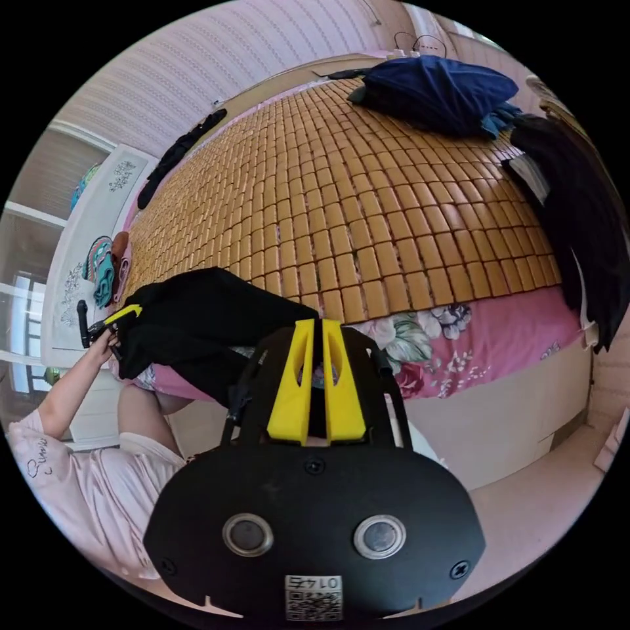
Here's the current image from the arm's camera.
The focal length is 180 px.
What's the camera's distance to the surface at x=344, y=218? Round it. Reply in plain English. -> Roughly 0.21 m.
Of the two, the surface at x=350, y=258 and the surface at x=245, y=265, which is closest to the camera? Reply in plain English. -> The surface at x=350, y=258 is nearer the lens.
From the surface at x=472, y=259, how far is the surface at x=378, y=291? Round it. Reply in plain English. -> The distance is about 0.12 m.
